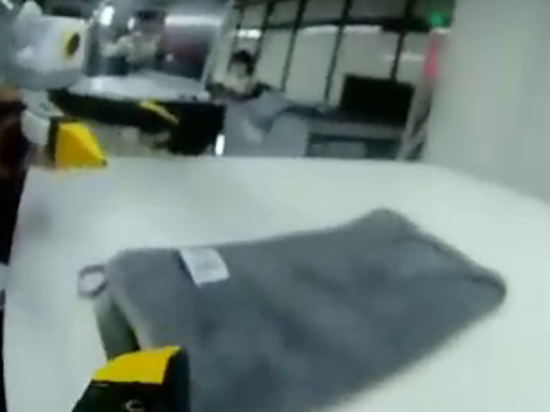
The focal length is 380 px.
Work out which of the surface at (511,175) and the towel at pixel (308,296) is closer to the camera. Answer: The towel at pixel (308,296), I think.
Estimate the camera's range to the surface at (368,47). A rough figure will do. Answer: The surface at (368,47) sits about 4.4 meters away.
Distance, the surface at (258,13) to the towel at pixel (308,296)? A rough figure will do. Answer: Around 6.8 meters, point to point.
What's the depth of the surface at (258,13) in this frame? A rough figure will do. Answer: Estimated at 6.2 meters.
how far the surface at (406,245) from the surface at (259,164)
A rough figure will do. Answer: Estimated: 0.5 meters.
Could you estimate how much farther the surface at (259,164) is from the camera than the surface at (406,245)? A rough figure will do. Answer: The surface at (259,164) is 0.4 meters farther back.
Is the surface at (459,20) less than 1.2 meters away from where the picture was taken? Answer: No.
